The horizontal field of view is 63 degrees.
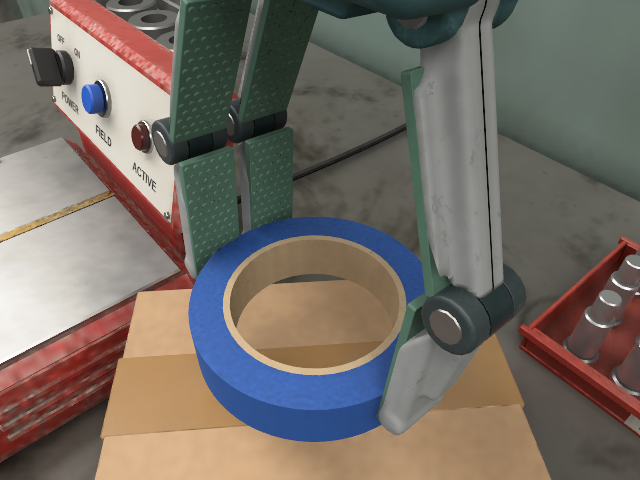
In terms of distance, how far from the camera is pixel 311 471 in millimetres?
249

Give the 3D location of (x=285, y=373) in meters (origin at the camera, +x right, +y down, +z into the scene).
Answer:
(-0.014, 0.053, 0.204)

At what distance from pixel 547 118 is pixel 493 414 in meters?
0.480

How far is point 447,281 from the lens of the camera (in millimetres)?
156

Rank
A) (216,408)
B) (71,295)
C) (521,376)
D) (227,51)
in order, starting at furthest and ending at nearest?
(521,376), (71,295), (216,408), (227,51)

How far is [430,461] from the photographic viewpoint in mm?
253

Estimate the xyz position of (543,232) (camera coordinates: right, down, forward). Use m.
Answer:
(0.234, -0.008, 0.543)

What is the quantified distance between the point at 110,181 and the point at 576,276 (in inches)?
17.72

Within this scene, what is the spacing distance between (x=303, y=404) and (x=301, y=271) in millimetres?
94

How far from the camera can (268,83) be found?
222mm

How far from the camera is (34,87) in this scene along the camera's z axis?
2.549 ft

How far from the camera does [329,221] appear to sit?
0.893 feet

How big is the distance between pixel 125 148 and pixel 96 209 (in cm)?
7.2

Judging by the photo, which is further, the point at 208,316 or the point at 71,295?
the point at 71,295

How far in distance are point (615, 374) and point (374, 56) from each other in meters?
0.596

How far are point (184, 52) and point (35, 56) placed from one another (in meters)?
0.316

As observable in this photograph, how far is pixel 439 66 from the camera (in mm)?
128

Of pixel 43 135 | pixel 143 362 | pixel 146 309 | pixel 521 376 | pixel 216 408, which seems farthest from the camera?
pixel 43 135

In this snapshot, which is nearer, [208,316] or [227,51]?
[227,51]

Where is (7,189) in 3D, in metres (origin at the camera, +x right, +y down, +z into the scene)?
(-0.273, -0.044, 0.452)

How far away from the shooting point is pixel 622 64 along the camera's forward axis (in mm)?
547

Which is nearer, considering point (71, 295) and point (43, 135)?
point (71, 295)

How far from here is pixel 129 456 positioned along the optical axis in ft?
0.832
